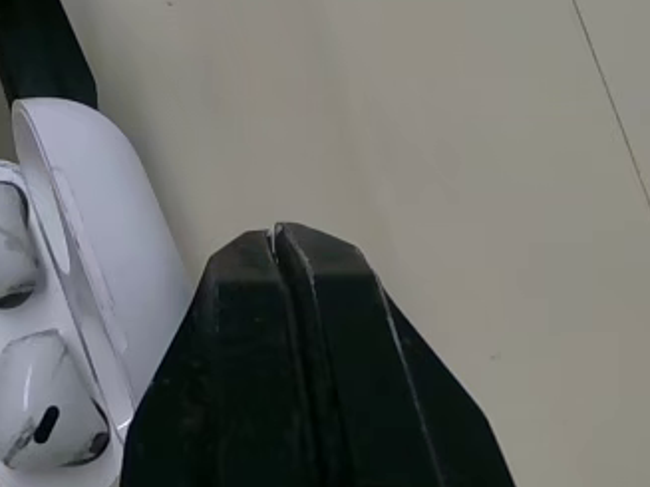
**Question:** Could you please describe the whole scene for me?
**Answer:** An open white earbud case with two scuffed white earbuds inside sits at the left edge, partly cut off by the frame. A black, angular gripper part rises from the bottom center, and another dark shape is visible in the top left corner. The background is a plain, pale beige surface with a thin dark line near the upper right.

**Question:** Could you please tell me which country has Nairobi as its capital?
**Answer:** Kenya

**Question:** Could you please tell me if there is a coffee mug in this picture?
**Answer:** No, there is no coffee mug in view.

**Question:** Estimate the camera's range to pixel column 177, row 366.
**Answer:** about 71 mm

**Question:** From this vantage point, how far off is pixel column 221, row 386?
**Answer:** about 66 mm

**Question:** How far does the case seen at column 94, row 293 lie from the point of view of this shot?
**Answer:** about 95 mm

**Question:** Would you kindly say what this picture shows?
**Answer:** It shows a black gripper over a pale surface, next to an open white case holding two earbuds.

